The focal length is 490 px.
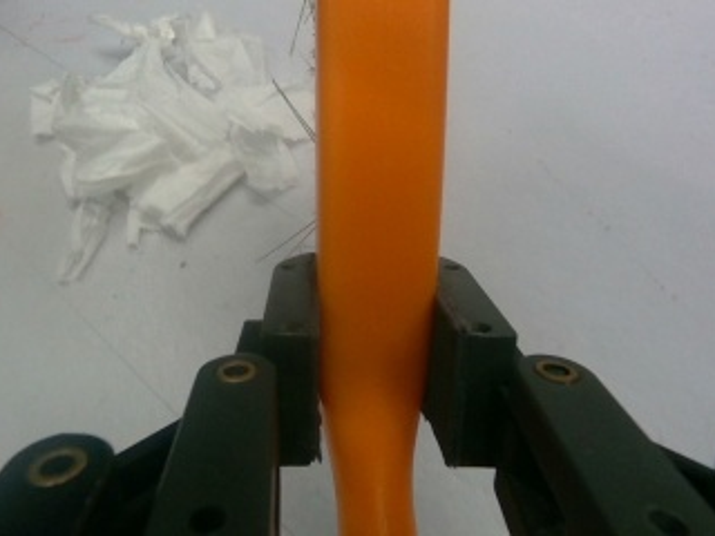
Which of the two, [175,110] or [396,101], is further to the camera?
[175,110]

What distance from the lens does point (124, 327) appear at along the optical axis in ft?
0.63

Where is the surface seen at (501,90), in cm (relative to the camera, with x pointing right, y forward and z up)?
(7.0, 24.3, 8.7)

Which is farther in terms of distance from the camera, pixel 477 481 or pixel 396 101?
pixel 477 481

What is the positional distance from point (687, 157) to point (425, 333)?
187mm

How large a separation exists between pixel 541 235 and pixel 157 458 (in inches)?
6.84

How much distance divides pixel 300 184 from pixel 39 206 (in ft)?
0.43

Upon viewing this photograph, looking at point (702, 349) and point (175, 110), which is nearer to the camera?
point (702, 349)

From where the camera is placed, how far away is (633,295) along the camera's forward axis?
18.5 centimetres

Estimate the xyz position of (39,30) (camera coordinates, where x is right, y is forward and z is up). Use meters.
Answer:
(-0.215, 0.311, 0.161)

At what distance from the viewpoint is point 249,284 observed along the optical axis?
0.649 ft

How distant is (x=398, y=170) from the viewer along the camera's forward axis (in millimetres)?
82

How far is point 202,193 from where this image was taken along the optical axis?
0.738 ft

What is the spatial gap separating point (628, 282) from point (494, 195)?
6.1 cm

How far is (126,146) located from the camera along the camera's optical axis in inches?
9.59

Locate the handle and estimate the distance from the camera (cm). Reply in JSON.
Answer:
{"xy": [376, 202], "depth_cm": 8.3}

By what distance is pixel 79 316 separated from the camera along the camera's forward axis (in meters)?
0.20

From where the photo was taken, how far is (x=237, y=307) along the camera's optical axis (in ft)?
0.63
